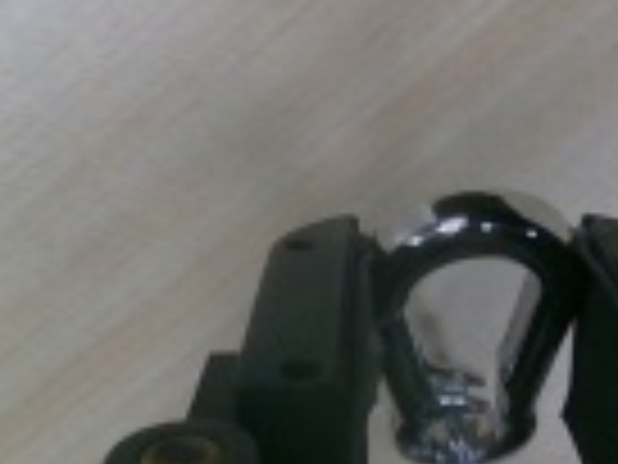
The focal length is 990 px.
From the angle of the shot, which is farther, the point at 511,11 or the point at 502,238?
the point at 511,11

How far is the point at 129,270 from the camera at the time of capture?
145 millimetres

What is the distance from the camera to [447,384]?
0.123m

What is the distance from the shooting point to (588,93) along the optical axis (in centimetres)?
13.9

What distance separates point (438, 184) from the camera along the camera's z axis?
0.143m

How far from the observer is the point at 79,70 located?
136mm

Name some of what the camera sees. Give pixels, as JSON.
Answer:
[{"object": "shiny metal key ring", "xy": [502, 211]}]

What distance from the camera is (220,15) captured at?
134 mm

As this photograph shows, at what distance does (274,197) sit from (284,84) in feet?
0.054

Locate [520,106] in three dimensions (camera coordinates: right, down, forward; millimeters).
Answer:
(30, -18, 140)

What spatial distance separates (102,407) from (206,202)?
36mm

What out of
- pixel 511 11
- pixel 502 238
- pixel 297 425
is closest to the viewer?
pixel 297 425

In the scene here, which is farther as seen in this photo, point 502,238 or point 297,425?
point 502,238

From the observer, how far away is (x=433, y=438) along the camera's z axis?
0.397 ft

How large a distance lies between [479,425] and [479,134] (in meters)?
0.043

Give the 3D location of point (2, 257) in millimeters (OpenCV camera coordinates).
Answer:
(-43, 4, 144)

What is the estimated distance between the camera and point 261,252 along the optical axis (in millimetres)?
145

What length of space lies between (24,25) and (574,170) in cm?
7.9
